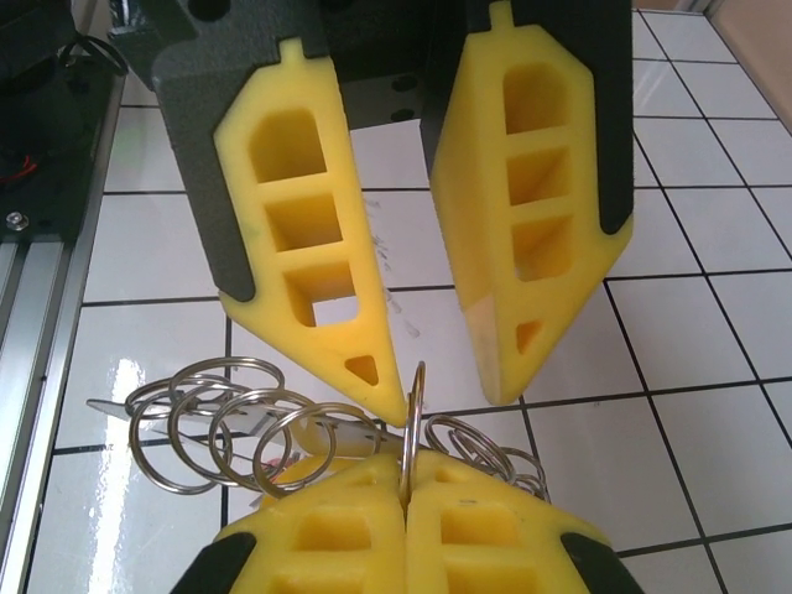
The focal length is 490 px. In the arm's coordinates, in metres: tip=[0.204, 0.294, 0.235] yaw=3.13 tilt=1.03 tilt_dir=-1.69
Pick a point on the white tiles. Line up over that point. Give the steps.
White tiles: at (136, 359)
Going straight down, the gripper lands at: (406, 482)
Offset right in the image: about -0.139 m
Offset up in the image: about 0.118 m
Image right, in the arm's axes = (cos(yaw), sin(yaw)) = (cos(3.13), sin(3.13)) = (-1.000, 0.012)
Image up, in the arm's axes = (-sin(yaw), cos(yaw)) = (-0.012, -1.000)
Move = offset right * image right + offset up * image up = -0.139 * (-1.000, 0.012) + 0.118 * (-0.012, -1.000) = (0.138, -0.120) m
Target = tip + move = (0.204, 0.294) + (0.138, -0.120) = (0.342, 0.174) m
Length of the move = sqrt(0.138^2 + (-0.120)^2) = 0.183 m
Already lined up (within 0.02 m)? 0.183 >= 0.02, so no
